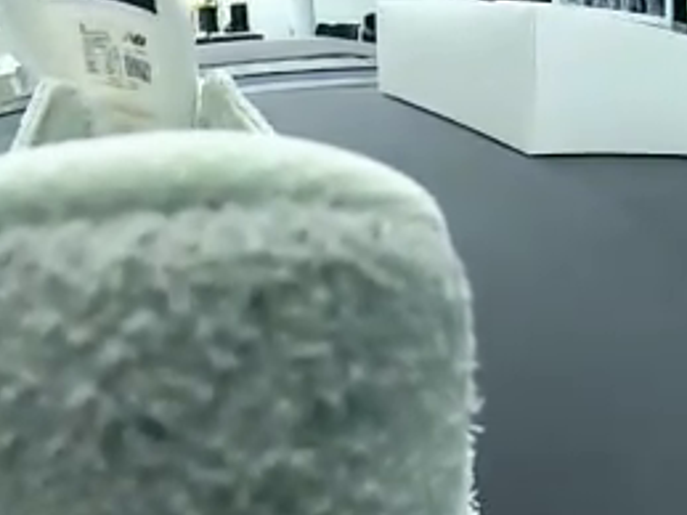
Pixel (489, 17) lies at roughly 0.505 metres from the camera.
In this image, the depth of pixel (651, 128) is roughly 0.535 metres.
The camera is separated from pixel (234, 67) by 1.351 metres.
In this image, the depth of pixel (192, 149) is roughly 0.046 metres.
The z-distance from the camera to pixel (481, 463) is 0.163 metres.
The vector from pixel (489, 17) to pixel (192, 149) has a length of 0.538 metres.
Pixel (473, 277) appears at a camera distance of 0.279 metres.
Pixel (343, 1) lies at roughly 3.940 metres from the camera.
